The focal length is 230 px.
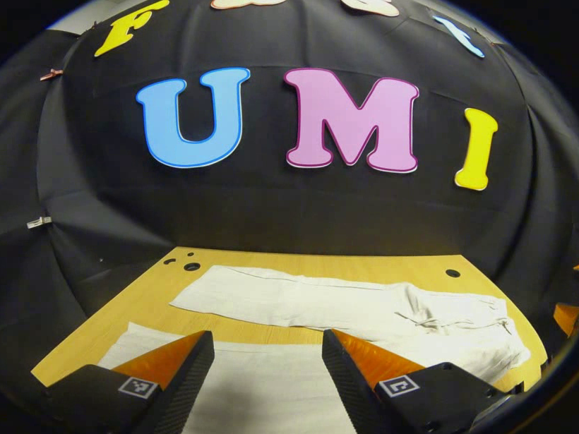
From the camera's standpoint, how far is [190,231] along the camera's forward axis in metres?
0.71

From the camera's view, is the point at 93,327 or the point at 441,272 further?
the point at 441,272

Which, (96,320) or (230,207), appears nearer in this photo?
(96,320)

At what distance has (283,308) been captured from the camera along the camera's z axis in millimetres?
470

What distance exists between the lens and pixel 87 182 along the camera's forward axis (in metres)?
0.57

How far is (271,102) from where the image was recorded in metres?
0.50

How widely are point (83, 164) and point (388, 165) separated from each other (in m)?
1.00

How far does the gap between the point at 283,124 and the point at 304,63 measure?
7.91 inches

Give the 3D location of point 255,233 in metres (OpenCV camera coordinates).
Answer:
(-0.106, 0.057, 0.693)

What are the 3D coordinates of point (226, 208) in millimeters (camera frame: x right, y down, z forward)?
(-186, -30, 651)

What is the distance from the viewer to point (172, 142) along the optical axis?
53.6cm

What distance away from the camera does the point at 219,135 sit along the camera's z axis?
533mm

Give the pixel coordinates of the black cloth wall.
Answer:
(267, 214)

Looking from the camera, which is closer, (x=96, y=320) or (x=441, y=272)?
(x=96, y=320)

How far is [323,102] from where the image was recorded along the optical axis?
487mm

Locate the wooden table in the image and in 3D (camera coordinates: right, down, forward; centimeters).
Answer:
(147,300), at (-36.1, 24.0, 46.1)

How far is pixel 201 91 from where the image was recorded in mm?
479

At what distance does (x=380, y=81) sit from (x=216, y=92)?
0.42 meters

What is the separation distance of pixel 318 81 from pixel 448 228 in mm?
637
